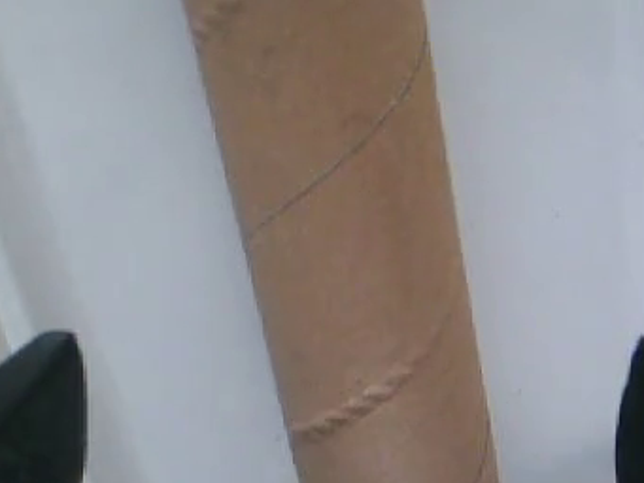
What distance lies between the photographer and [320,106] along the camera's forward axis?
7.18 inches

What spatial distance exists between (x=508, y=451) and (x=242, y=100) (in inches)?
5.83

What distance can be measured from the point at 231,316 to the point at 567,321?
9.5 centimetres

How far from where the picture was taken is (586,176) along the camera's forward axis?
0.250 meters

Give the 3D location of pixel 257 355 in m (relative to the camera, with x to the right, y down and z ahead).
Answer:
(-0.017, 0.031, 0.257)

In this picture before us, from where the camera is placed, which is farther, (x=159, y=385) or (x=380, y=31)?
(x=159, y=385)

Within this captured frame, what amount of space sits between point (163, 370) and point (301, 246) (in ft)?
0.258

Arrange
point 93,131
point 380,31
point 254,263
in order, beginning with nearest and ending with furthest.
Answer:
point 380,31
point 254,263
point 93,131

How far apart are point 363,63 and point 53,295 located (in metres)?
0.109

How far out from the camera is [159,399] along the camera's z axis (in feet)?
0.846

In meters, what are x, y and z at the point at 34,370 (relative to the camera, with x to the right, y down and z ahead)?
(-0.031, 0.014, 0.106)

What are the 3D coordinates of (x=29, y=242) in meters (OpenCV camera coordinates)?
(-0.073, 0.000, 0.237)

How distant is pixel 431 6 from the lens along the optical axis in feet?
0.748

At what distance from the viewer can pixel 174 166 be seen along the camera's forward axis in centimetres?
23.6

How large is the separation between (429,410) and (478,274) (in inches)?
2.21

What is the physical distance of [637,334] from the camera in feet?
0.887

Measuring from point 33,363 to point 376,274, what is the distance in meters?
0.100

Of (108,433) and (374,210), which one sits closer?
(374,210)

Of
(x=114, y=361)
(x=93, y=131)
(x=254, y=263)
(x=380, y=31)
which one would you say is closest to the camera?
(x=380, y=31)

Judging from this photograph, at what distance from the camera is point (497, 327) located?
0.865ft

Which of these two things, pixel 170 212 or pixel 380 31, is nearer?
pixel 380 31

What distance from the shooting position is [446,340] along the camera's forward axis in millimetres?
211

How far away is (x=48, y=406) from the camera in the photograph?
0.105 m
